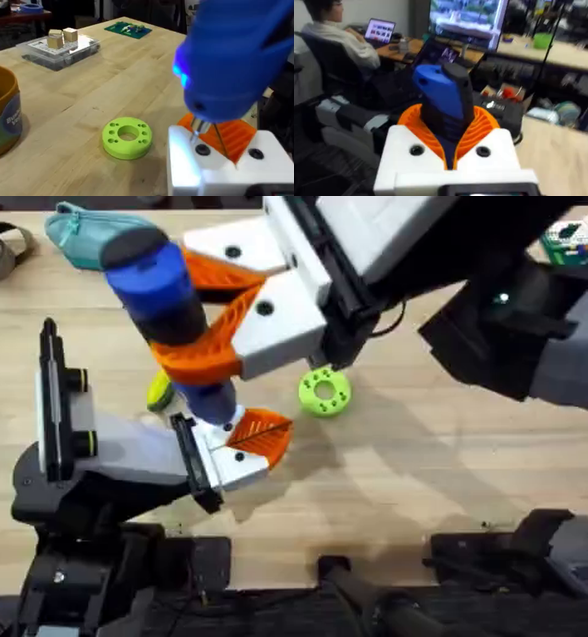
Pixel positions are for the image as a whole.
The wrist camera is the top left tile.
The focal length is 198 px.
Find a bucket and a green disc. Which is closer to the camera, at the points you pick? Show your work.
Bucket: at (0, 117), depth: about 27.4 cm
Green disc: at (127, 138), depth: about 36.7 cm
Comparison: 27.4 < 36.7
Answer: bucket
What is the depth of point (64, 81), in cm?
48.6
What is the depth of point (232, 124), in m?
0.14
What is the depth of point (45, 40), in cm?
57.9
